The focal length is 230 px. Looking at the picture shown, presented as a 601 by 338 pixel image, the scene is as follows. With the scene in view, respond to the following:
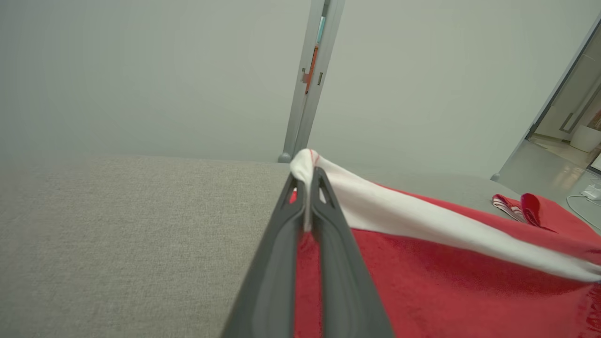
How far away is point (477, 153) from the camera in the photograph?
927mm

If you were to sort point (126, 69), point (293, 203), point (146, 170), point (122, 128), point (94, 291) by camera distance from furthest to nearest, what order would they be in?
point (122, 128) → point (126, 69) → point (146, 170) → point (94, 291) → point (293, 203)

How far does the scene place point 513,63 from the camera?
0.752m

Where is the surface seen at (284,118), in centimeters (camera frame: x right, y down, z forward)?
(-4.7, -12.5, 67.5)

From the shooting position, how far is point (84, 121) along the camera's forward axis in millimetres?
557

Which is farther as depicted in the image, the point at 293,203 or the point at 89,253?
the point at 89,253

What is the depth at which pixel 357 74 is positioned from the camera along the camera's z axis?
0.660m

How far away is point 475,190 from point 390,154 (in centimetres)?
35.5

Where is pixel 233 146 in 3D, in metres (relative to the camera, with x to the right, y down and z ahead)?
(-0.200, -0.044, 0.682)

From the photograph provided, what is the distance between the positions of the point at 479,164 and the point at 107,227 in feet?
4.009

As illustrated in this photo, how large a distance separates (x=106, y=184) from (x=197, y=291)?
0.627 ft

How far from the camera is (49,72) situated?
19.26 inches

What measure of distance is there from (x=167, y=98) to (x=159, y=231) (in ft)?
1.525

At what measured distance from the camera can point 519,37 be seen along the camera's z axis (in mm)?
709

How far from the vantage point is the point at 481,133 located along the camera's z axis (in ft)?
2.880

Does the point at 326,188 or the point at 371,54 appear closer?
the point at 326,188

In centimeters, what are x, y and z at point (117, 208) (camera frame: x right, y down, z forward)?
(-19.8, 5.2, 24.1)

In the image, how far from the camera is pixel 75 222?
0.707ft

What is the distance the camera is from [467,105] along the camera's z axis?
2.612ft

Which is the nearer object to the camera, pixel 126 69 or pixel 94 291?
pixel 94 291

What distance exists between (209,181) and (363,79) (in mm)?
543

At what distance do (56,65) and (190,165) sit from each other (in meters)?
0.470

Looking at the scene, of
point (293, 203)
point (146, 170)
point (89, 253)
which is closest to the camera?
point (293, 203)
